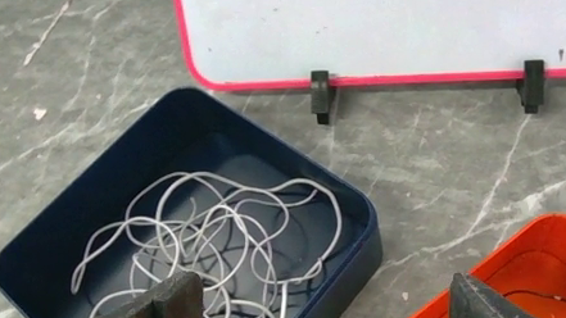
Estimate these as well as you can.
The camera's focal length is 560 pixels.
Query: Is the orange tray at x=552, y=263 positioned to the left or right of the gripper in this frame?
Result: Right.
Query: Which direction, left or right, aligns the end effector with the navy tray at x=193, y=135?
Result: Left.
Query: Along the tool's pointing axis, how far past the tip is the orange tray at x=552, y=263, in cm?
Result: 12.6 cm.
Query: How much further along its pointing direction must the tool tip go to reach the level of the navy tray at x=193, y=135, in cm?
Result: 24.4 cm.
